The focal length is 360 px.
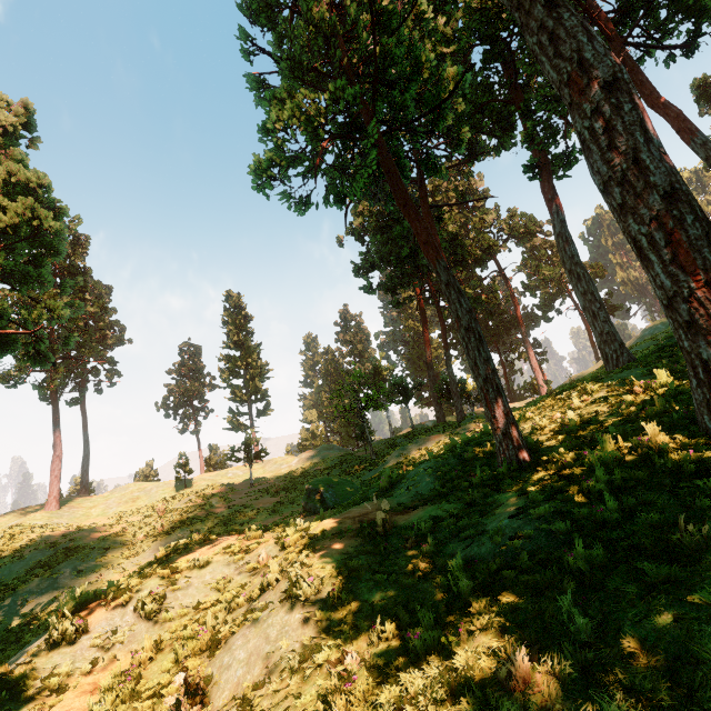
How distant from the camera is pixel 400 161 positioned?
14.9 m

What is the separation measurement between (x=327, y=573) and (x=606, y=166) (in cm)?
948

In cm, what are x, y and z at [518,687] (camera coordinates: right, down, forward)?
(141, 288, 309)

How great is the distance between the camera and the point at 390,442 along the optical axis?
32781 millimetres

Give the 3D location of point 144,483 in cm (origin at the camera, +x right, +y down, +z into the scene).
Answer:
(-2348, 1431, 3966)

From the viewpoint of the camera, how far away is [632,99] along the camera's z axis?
6613 millimetres

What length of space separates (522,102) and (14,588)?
37.1 metres

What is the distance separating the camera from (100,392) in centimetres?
4966

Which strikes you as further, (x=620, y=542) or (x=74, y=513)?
(x=74, y=513)

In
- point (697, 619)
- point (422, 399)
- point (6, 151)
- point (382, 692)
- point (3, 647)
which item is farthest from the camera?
point (422, 399)

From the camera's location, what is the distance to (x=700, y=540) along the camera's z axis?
3.54 m

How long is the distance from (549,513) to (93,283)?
4694 centimetres

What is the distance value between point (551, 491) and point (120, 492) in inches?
1697

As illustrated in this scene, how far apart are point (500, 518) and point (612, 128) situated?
749cm

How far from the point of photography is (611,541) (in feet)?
13.7

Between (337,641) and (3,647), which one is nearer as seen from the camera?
(337,641)

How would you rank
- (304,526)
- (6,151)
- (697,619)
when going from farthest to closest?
1. (6,151)
2. (304,526)
3. (697,619)

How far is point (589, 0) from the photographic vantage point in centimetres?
1862

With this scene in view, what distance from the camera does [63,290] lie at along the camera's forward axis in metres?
16.3

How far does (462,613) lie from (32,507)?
5042 centimetres

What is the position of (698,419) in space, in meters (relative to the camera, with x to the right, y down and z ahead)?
(5.82, 1.09, 6.04)

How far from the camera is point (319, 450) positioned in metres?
41.3

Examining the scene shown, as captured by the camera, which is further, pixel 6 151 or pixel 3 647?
pixel 6 151
